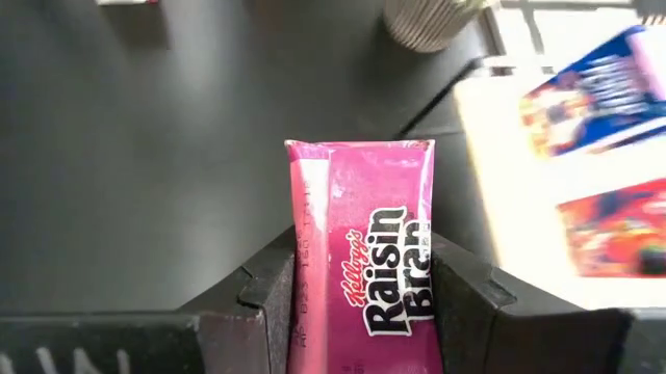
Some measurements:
1. Estimate the camera's range to point [367, 121]. (in cm) Number only.
48.4
2. Pick the farther one: point [501, 182] or point [623, 36].
point [501, 182]
3. Depth-wise, point [17, 224] or point [102, 90]: which comes first?
point [17, 224]
